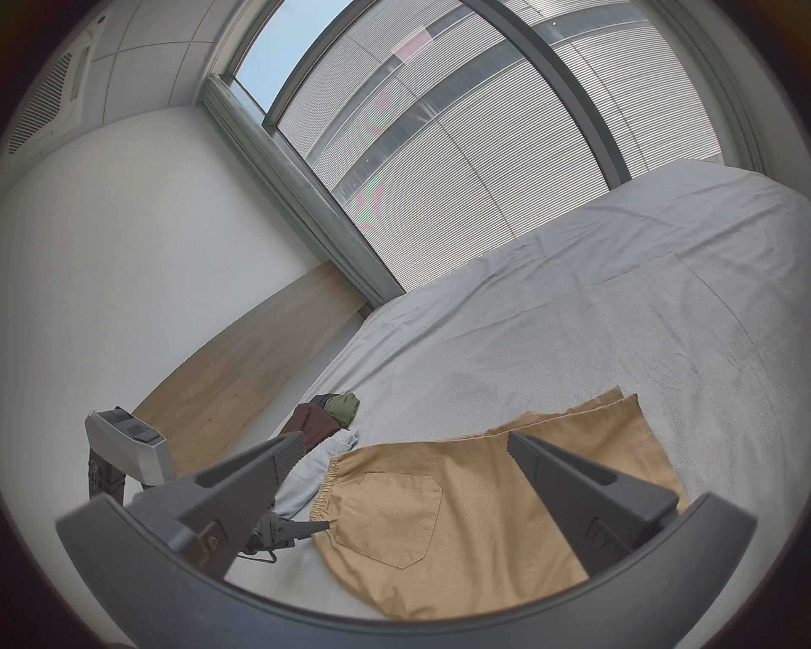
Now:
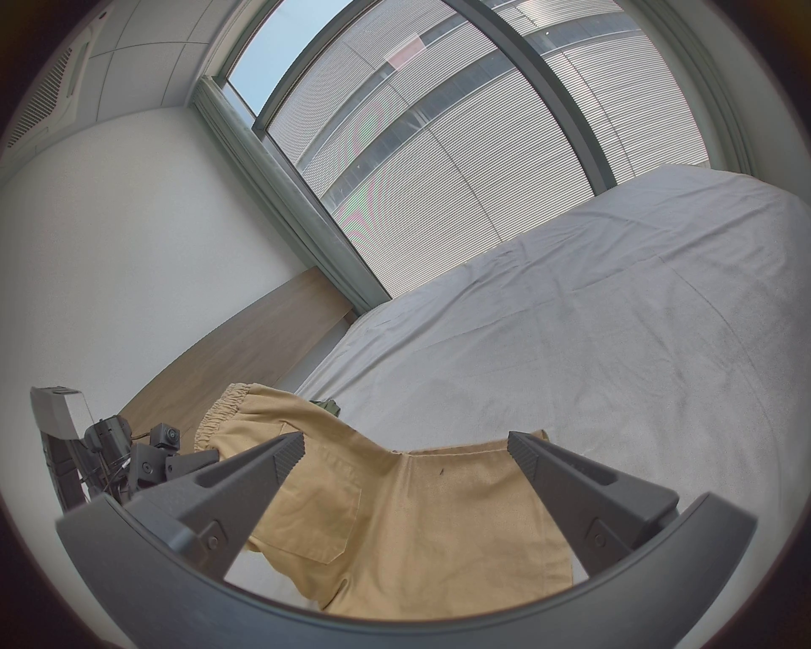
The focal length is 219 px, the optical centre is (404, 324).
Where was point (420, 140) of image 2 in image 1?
[430, 133]
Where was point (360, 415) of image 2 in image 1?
[380, 407]
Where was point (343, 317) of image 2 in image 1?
[357, 311]
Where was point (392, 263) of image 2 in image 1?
[406, 257]
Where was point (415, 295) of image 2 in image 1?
[430, 288]
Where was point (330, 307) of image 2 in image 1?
[345, 301]
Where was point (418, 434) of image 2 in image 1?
[442, 426]
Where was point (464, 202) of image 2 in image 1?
[479, 195]
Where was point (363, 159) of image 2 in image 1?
[376, 153]
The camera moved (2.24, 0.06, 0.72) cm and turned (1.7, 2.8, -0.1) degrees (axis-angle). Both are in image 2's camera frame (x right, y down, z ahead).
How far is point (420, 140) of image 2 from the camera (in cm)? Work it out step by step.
Match in image 1: (430, 133)
Lens distortion: too large to triangulate
Depth by eye ≈ 91.3 cm
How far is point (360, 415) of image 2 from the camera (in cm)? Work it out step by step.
Match in image 1: (380, 407)
Lens distortion: small
Corrected for the turn = (380, 407) rotated by (-1.7, -2.8, 0.1) degrees = (369, 415)
Disparity in x = 369 − 360 = 9 px, too small to triangulate
Depth by eye ≈ 48.8 cm
